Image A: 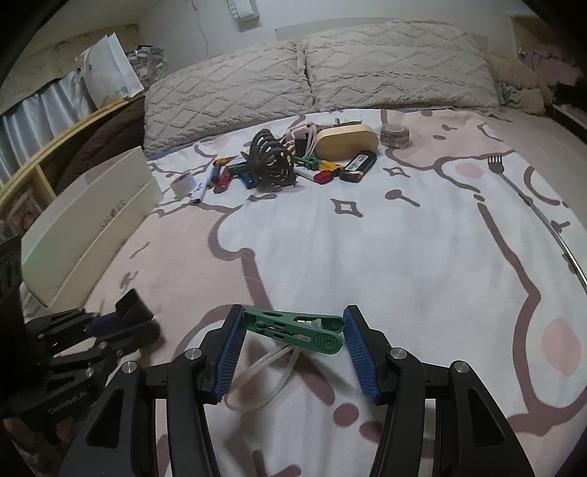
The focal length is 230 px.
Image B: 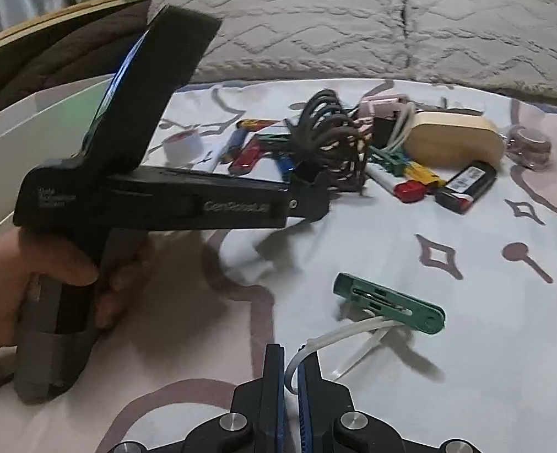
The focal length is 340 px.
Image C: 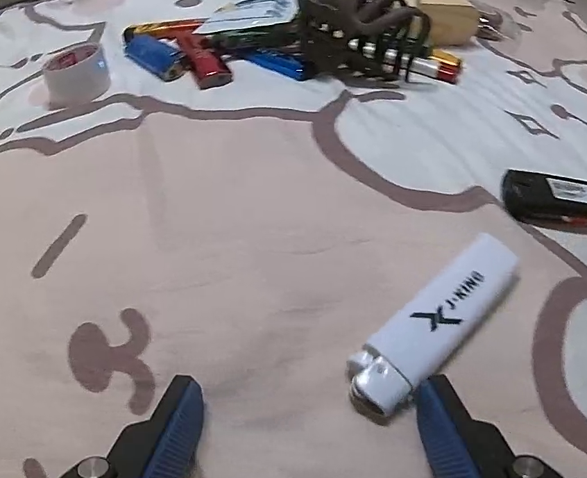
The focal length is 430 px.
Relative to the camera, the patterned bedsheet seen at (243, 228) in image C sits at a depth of 16.0 cm.
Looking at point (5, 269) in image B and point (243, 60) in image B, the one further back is point (243, 60) in image B.
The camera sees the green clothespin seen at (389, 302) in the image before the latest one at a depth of 12.6 cm.
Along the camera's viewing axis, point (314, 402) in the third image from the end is 9.7 cm out.
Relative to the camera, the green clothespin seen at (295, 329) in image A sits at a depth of 9.8 cm.
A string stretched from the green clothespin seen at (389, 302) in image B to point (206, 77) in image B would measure 71.3 cm.
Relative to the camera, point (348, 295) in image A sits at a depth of 14.1 cm.
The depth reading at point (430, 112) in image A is 32.2 cm.
